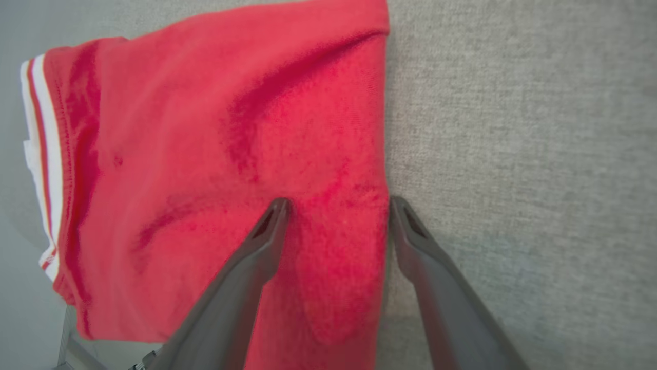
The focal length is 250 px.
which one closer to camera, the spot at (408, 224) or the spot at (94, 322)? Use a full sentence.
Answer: The nearer to the camera, of the spot at (408, 224) and the spot at (94, 322), is the spot at (408, 224).
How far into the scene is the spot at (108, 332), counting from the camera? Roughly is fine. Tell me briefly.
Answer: The spot at (108, 332) sits 6 inches from the camera.
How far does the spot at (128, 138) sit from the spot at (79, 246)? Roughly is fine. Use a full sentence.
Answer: The spot at (79, 246) and the spot at (128, 138) sit about 4 inches from each other.
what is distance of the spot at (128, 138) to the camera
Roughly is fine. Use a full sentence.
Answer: The distance between the lens and the spot at (128, 138) is 5 inches.
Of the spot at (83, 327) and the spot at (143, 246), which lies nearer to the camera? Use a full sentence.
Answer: Comparing the spot at (83, 327) and the spot at (143, 246), the smaller distance from the camera belongs to the spot at (143, 246).
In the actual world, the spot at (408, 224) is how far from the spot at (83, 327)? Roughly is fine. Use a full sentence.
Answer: The distance separating the spot at (408, 224) and the spot at (83, 327) is roughly 9 inches.
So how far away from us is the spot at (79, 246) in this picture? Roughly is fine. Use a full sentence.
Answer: The image puts the spot at (79, 246) at a depth of 6 inches.
